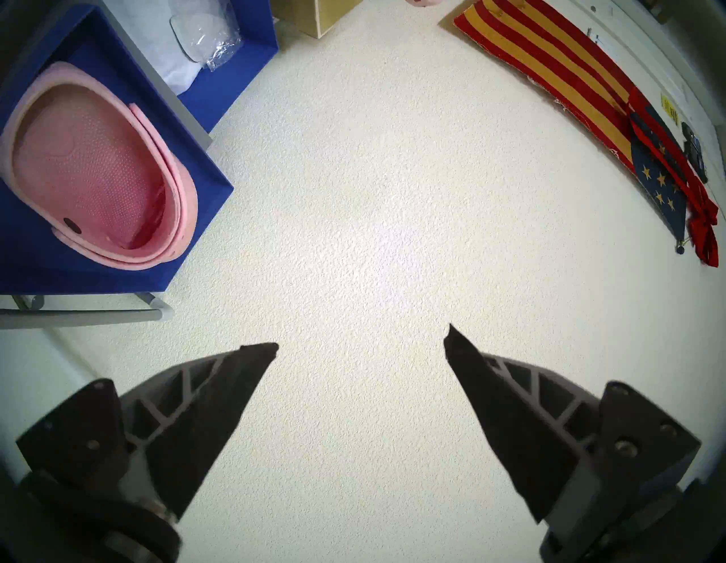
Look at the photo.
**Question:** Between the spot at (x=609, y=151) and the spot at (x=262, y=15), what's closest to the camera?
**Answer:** spot at (x=262, y=15)

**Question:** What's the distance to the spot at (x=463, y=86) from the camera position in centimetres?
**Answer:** 44.5

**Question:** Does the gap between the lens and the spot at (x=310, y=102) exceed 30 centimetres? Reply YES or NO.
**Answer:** YES

